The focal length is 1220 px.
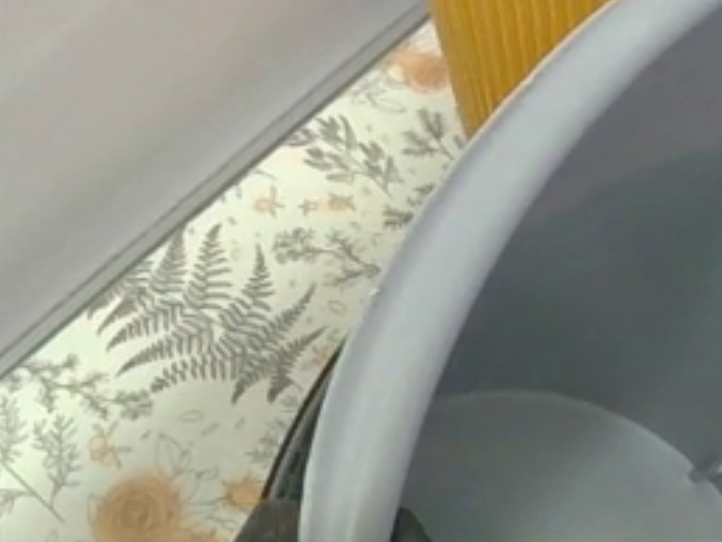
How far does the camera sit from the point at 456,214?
5.02 inches

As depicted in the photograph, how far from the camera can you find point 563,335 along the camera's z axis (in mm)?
200

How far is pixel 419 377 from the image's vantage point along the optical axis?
12.2 centimetres

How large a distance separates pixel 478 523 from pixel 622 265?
0.158 feet

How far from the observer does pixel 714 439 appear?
0.718ft

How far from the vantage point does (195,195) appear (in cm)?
69.0

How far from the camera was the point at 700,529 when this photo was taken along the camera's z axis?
21.9 centimetres

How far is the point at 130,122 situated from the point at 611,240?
0.523m

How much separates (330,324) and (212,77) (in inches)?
6.83

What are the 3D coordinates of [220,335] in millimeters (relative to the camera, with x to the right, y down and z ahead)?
(-73, 34, 629)

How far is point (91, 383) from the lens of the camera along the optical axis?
62.7cm

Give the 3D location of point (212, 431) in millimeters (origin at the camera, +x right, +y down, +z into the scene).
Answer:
(-74, 80, 596)

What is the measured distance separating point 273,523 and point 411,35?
2.029 feet

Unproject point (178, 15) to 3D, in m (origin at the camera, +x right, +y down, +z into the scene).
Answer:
(-0.098, -0.135, 0.664)

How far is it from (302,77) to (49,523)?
298mm

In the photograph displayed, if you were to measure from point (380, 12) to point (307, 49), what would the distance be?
52 mm

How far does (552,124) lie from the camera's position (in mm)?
131

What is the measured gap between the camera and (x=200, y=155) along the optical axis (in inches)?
27.68
